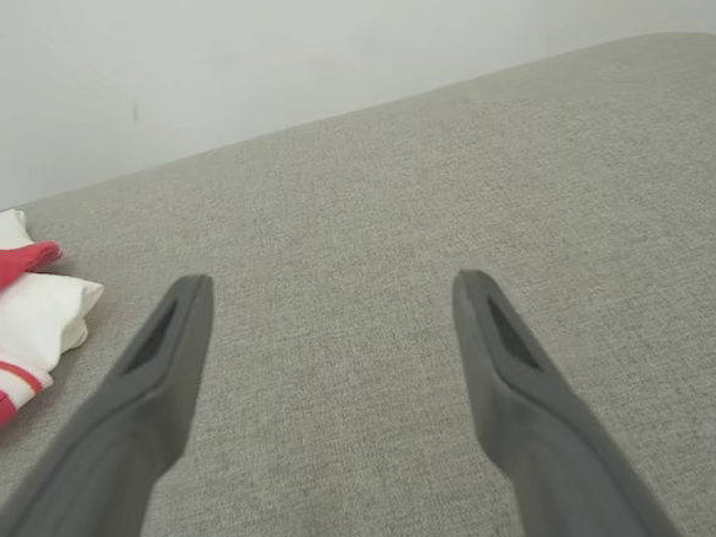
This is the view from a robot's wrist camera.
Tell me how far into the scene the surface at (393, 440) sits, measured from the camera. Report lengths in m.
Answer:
~0.190 metres
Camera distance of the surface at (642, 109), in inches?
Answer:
~13.4 inches
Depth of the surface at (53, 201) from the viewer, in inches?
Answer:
~16.4 inches
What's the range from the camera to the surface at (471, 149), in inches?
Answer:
~13.2 inches
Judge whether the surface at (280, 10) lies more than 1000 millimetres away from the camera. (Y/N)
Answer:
N
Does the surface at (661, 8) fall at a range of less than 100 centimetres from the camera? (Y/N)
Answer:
Y
